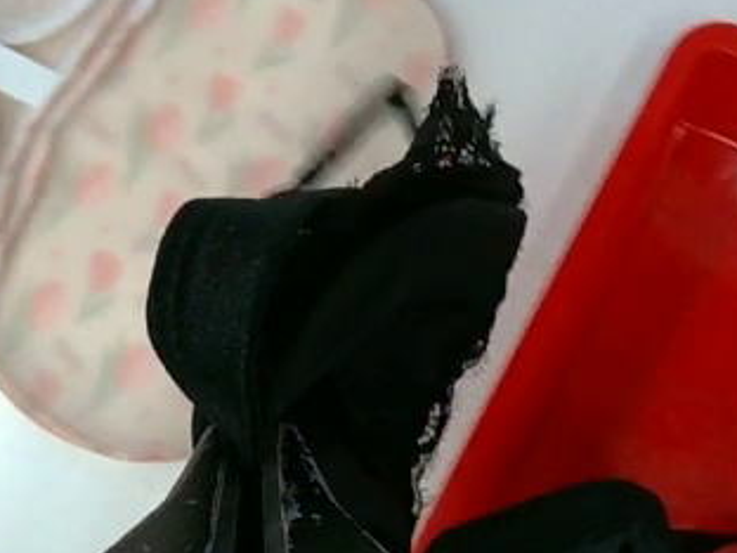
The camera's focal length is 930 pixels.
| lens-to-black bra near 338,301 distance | 14.5 centimetres |
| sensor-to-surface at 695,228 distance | 47.3 centimetres |
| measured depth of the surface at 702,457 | 45.5 centimetres |
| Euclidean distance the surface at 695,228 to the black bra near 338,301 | 36.8 centimetres |
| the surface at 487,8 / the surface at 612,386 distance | 20.7 centimetres |
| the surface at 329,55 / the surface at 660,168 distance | 18.1 centimetres |
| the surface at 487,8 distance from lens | 50.3 centimetres |
